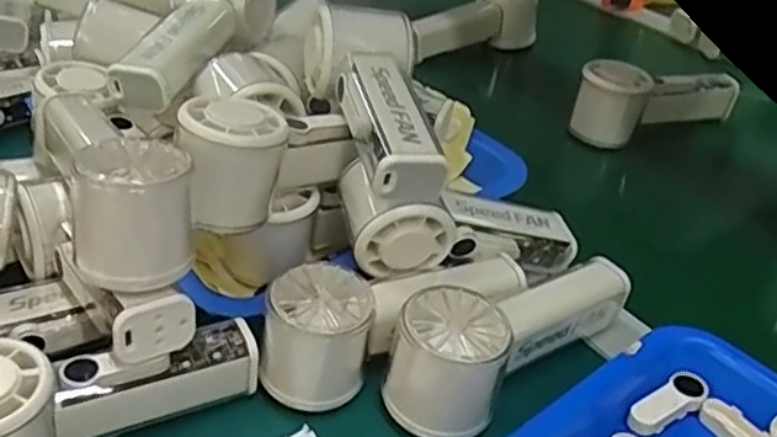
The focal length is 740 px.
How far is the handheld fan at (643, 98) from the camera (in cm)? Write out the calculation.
Edges: (576, 96), (729, 114)
True span ≈ 13.2 cm
Span in pixels = sqrt((729 - 576)^2 + (114 - 96)^2) = 154 px
Depth = focal length * true span / span in pixels = 740 * 13.2 / 154 = 63.4 cm
